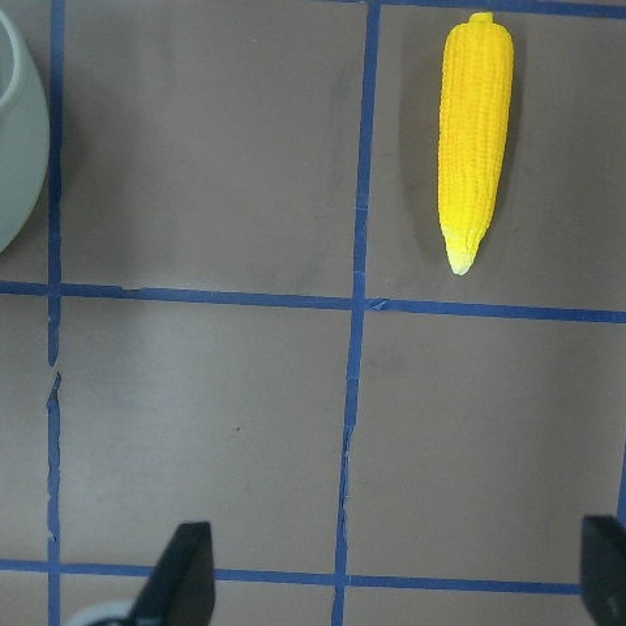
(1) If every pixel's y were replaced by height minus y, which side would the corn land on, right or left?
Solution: right
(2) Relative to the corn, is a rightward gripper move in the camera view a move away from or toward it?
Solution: toward
